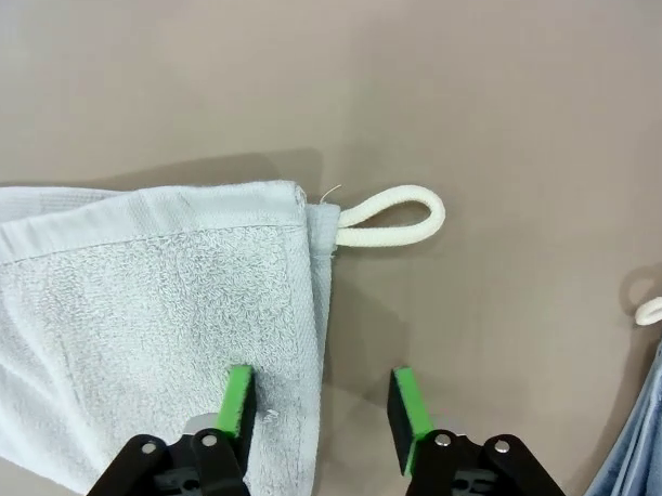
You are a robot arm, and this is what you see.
**does the terry located at (145, 305) sit further than 200 mm away from the lens
Answer in JSON.**
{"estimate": false}

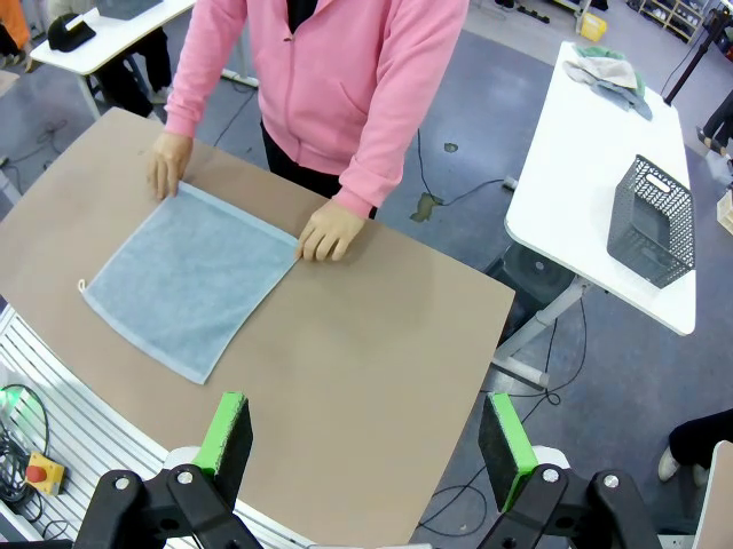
**does the surface at (439, 112) sit further than 1000 mm away from the lens
Answer in JSON.**
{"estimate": true}

